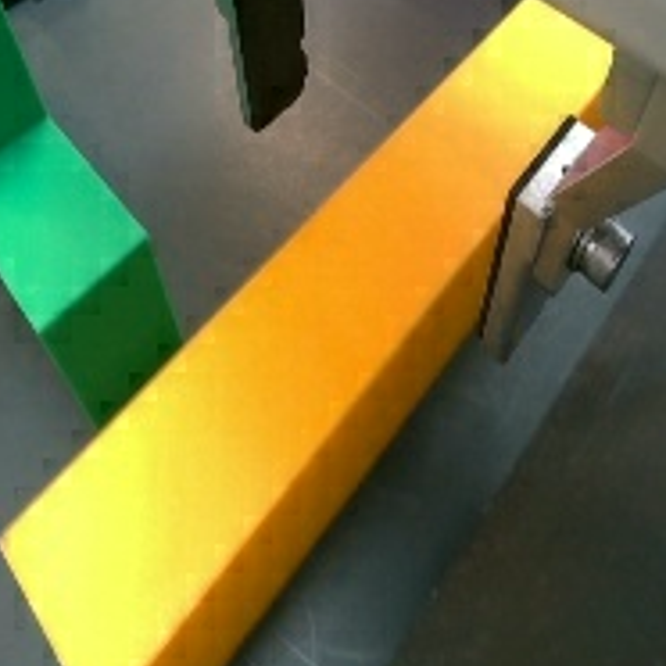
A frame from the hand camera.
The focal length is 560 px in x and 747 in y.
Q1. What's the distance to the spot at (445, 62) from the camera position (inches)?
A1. 9.2

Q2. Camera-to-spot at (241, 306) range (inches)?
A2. 5.4

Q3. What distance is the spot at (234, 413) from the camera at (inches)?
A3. 4.9

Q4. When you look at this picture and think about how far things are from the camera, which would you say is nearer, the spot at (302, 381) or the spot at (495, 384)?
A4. spot at (302, 381)

